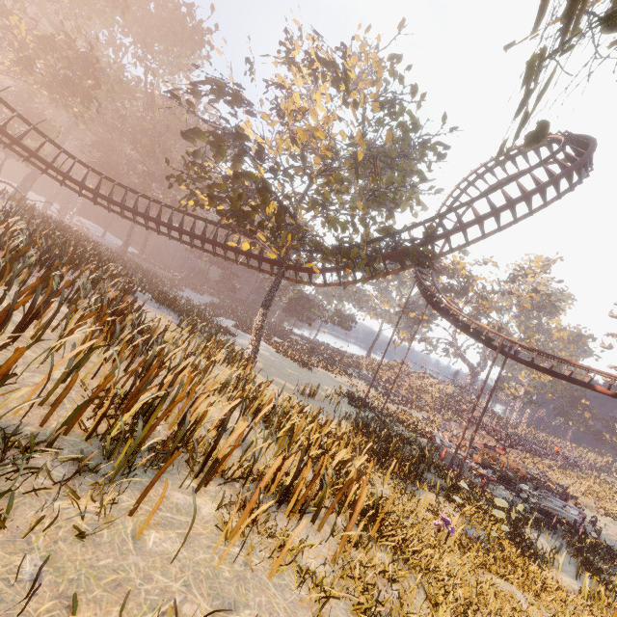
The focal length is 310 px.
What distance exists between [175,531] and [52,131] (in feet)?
186

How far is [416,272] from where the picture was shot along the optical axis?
2605cm

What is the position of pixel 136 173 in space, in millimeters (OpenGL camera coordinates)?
(-27315, 21500, -48969)

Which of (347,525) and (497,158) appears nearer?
(497,158)

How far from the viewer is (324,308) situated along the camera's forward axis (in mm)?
79250

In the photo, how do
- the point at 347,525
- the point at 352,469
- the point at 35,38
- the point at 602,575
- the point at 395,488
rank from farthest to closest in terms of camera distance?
the point at 35,38 > the point at 602,575 > the point at 395,488 > the point at 352,469 > the point at 347,525

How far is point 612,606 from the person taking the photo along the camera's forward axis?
12.0 meters

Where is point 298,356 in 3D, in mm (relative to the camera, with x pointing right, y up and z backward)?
(-1236, -5825, -37656)

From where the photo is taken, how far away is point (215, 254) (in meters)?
22.0

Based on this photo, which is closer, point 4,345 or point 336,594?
point 336,594

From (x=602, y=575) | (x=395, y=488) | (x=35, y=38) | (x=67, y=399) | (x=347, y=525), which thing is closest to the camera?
(x=67, y=399)

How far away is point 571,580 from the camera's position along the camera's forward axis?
13.6 metres

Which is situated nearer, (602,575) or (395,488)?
(395,488)

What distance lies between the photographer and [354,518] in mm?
5043

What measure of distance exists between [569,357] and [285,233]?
81.8 meters

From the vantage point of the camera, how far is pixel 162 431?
18.6 ft

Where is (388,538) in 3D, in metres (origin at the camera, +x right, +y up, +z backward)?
(1.80, -5.21, -6.98)

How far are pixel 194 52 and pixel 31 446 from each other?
63994 mm

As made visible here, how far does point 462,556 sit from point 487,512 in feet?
14.3

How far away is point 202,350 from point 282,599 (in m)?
11.9

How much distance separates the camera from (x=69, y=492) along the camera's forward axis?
3041 mm

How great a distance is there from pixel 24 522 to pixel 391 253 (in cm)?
1682

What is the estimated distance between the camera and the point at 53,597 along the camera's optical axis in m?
2.29
